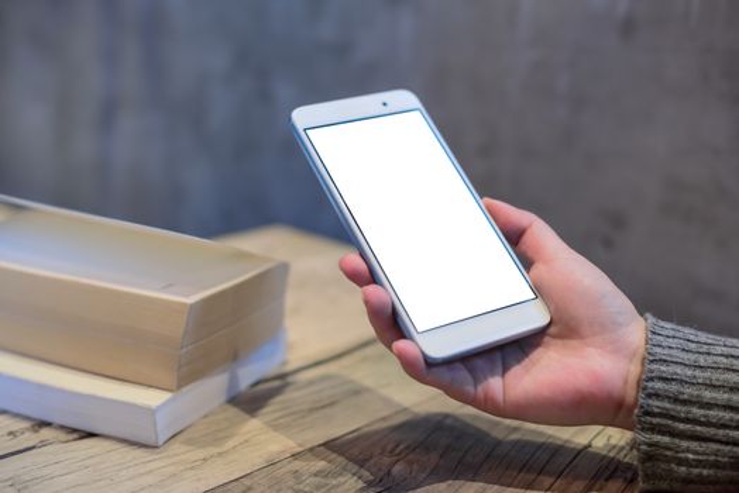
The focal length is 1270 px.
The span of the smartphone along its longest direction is 5.4 inches.
